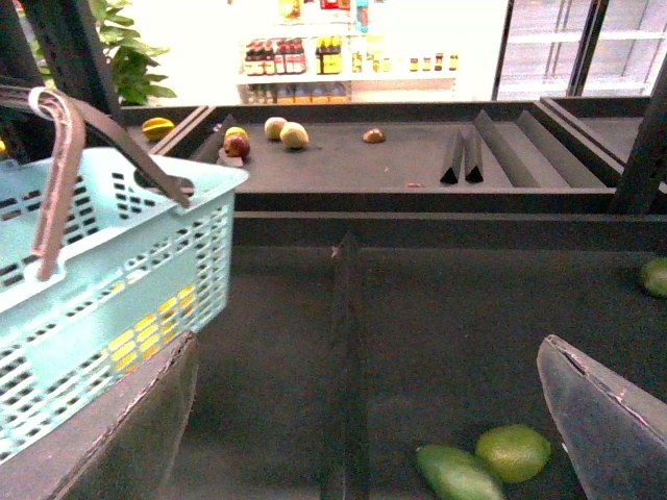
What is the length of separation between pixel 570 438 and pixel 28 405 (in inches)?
14.79

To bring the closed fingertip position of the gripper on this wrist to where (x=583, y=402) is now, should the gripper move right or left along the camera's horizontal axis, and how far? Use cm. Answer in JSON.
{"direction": "right", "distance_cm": 4.3}

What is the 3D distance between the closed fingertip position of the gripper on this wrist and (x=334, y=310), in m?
0.588

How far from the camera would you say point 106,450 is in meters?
0.066

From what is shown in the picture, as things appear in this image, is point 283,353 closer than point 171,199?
No

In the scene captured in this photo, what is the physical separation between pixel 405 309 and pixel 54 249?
52.7 centimetres

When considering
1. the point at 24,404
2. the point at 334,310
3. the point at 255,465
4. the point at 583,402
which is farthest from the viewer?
the point at 334,310

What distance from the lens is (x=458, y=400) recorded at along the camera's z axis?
54.6 centimetres

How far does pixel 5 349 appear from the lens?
0.944 feet

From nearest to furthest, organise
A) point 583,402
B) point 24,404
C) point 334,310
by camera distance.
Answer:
1. point 583,402
2. point 24,404
3. point 334,310

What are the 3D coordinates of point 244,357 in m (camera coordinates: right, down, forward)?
(-0.133, 0.153, 0.615)

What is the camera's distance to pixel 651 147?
735 mm

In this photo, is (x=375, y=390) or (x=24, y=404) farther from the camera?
(x=375, y=390)

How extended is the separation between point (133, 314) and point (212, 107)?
1.260m

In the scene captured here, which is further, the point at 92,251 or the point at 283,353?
the point at 283,353

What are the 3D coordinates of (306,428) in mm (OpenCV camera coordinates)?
(-34, 217, 516)

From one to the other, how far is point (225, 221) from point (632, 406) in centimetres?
43.3

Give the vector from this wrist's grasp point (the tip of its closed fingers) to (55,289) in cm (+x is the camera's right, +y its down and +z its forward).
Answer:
(-21.0, 0.2, 19.9)

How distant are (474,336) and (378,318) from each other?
152mm

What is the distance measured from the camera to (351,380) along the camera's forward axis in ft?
1.842

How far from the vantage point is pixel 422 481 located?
0.454 metres

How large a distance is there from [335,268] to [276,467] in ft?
1.297

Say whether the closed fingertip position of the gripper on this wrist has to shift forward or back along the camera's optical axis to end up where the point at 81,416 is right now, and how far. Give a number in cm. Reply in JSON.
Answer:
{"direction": "back", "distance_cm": 3.2}

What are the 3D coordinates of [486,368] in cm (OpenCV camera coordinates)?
(21.8, 16.2, 59.2)

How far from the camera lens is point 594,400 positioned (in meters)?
0.081

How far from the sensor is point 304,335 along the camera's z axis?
2.122 ft

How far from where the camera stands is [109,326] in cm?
36.0
